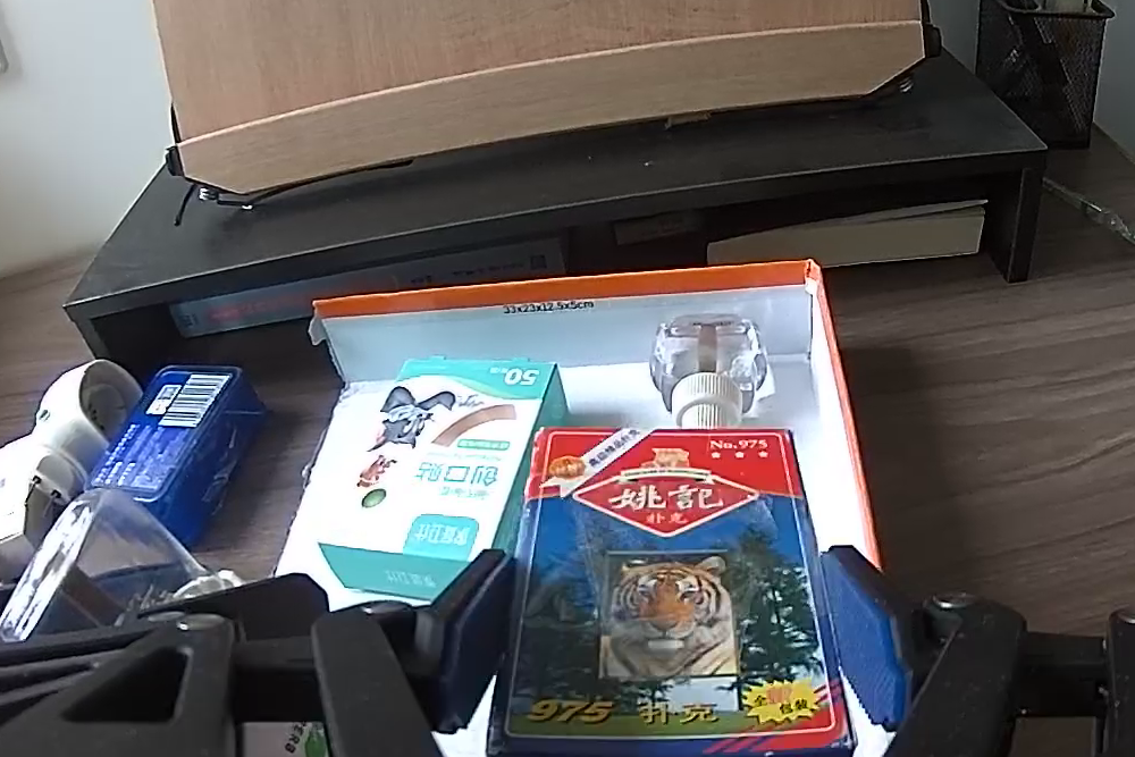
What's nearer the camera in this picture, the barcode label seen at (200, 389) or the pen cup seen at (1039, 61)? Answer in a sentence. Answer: Comparing how far the barcode label seen at (200, 389) and the pen cup seen at (1039, 61) are from the camera, the nearer is the barcode label.
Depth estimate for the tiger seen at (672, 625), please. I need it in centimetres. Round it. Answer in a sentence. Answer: The depth of the tiger seen at (672, 625) is 13 centimetres.
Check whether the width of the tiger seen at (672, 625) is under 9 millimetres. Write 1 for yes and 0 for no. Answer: 0
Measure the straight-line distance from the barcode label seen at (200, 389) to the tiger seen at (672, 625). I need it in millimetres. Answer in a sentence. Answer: The distance from the barcode label seen at (200, 389) to the tiger seen at (672, 625) is 324 millimetres.
